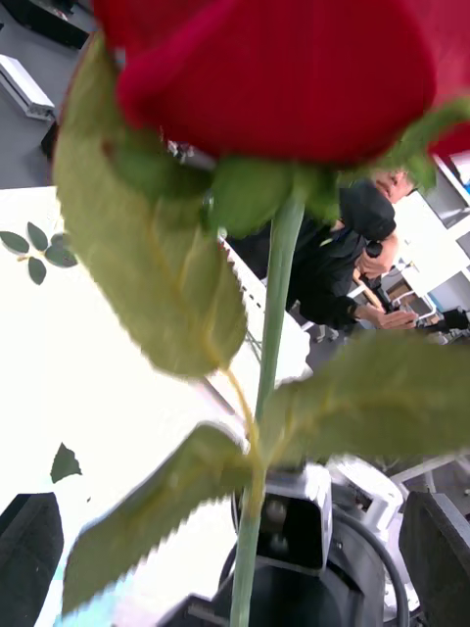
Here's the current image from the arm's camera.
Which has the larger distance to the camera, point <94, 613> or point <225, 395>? point <225, 395>
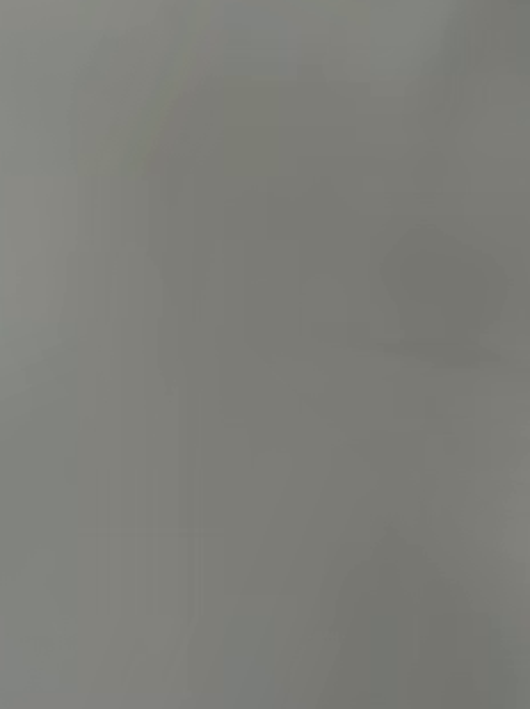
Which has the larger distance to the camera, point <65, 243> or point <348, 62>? point <348, 62>
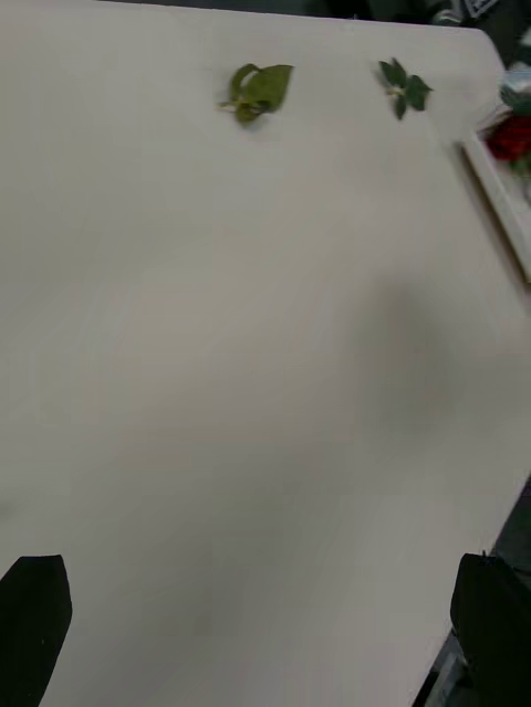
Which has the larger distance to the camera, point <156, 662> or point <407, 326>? point <407, 326>
